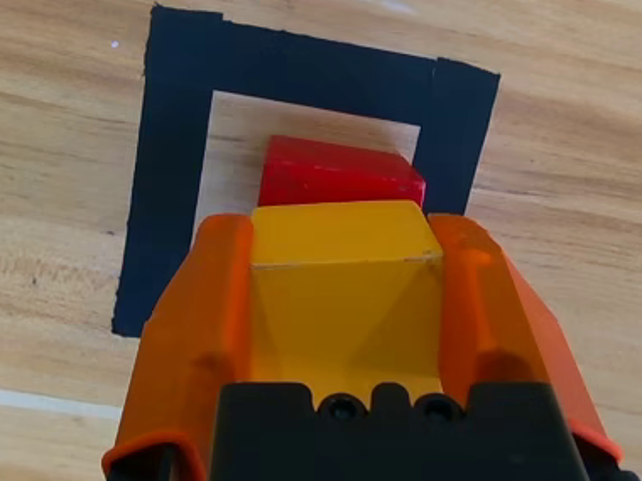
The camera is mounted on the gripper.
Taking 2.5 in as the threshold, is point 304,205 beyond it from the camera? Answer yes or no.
yes
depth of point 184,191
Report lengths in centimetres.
about 20.1 cm
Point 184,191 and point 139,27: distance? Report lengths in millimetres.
about 49 mm
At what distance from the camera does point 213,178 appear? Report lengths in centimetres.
about 20.0 cm
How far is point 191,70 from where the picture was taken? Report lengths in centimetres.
about 18.9 cm
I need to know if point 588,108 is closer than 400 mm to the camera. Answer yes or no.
yes
